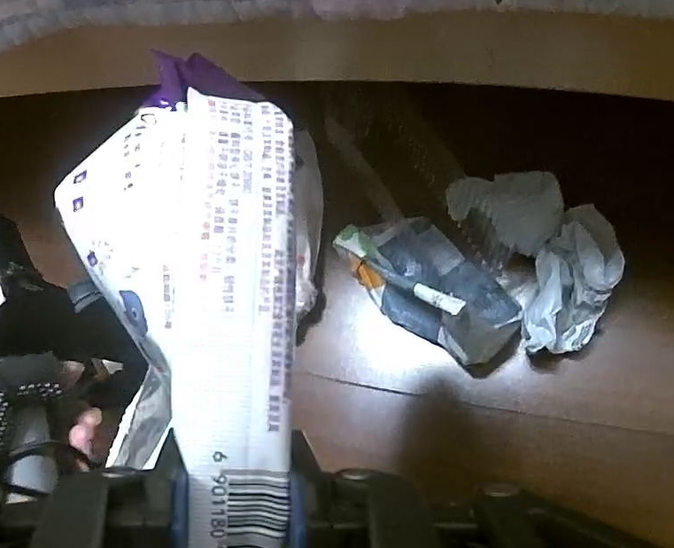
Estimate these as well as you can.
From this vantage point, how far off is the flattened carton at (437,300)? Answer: approx. 14.4 inches
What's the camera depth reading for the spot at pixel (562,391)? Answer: approx. 15.7 inches
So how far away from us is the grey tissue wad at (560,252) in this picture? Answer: approx. 14.8 inches
